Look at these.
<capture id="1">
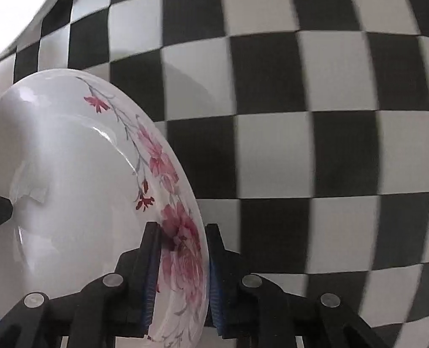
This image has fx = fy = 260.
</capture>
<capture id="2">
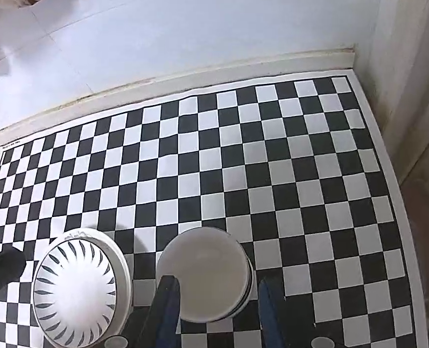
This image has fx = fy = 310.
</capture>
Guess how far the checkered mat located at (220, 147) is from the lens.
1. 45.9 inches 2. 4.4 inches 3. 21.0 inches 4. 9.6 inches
3. 21.0 inches
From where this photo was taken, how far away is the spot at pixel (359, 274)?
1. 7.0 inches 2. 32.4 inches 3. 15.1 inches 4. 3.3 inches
3. 15.1 inches
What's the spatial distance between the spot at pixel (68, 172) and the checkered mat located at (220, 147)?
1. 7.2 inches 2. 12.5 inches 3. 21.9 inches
2. 12.5 inches
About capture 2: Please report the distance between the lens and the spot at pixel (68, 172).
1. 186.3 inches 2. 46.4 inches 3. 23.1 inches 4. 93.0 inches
3. 23.1 inches
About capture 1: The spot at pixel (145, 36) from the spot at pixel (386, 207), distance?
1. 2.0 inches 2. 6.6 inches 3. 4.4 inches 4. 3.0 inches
2. 6.6 inches
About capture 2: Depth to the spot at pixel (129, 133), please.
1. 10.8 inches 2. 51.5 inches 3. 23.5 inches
3. 23.5 inches
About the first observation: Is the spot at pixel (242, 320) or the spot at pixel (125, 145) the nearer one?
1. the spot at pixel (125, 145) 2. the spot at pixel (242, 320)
2. the spot at pixel (242, 320)
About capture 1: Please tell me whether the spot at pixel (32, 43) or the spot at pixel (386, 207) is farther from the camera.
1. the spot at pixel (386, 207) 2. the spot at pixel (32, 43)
2. the spot at pixel (32, 43)
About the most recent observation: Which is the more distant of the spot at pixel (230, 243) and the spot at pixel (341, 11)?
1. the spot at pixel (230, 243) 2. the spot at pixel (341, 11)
2. the spot at pixel (341, 11)
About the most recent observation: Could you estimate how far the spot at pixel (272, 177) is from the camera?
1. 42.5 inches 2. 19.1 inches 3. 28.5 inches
2. 19.1 inches
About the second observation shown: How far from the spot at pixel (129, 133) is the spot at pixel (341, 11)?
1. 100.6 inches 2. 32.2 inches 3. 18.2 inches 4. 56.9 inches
3. 18.2 inches
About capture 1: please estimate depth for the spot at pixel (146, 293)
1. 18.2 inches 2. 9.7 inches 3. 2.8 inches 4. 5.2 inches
3. 2.8 inches
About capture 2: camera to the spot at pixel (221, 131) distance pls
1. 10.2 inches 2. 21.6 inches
2. 21.6 inches
